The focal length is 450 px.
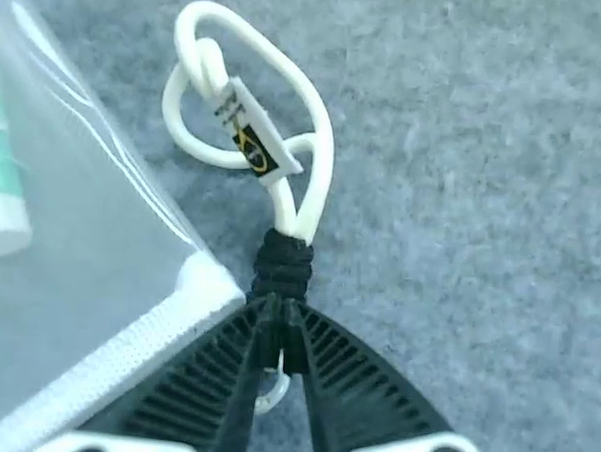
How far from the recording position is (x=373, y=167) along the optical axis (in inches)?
6.08

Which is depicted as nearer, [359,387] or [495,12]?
[359,387]

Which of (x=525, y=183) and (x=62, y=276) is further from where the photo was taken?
(x=525, y=183)

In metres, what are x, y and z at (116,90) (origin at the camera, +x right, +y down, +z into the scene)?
(-0.065, -0.048, 0.162)

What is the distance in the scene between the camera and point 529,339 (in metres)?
0.138

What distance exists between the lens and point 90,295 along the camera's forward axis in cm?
13.2

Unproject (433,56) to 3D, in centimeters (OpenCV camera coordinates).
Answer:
(5.0, -6.3, 16.8)

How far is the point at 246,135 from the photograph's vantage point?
12.3cm

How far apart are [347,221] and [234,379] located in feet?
0.229

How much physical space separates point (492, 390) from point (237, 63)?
0.453ft

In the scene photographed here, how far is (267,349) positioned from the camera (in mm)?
111

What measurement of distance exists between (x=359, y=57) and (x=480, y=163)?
59mm

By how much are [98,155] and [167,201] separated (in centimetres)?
2.5

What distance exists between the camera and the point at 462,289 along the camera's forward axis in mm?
143

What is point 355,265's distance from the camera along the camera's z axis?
0.474 feet

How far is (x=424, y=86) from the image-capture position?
16.4cm

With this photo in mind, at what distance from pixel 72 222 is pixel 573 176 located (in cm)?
16.4

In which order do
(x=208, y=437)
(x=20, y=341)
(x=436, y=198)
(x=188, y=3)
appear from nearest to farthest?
(x=208, y=437) < (x=20, y=341) < (x=436, y=198) < (x=188, y=3)

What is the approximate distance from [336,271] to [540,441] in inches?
3.01

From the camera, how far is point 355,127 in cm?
15.9

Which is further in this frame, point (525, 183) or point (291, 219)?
point (525, 183)

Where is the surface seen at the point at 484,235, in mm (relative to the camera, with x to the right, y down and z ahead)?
(61, 3, 148)

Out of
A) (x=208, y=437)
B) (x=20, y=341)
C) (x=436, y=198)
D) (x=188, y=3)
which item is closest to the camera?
(x=208, y=437)
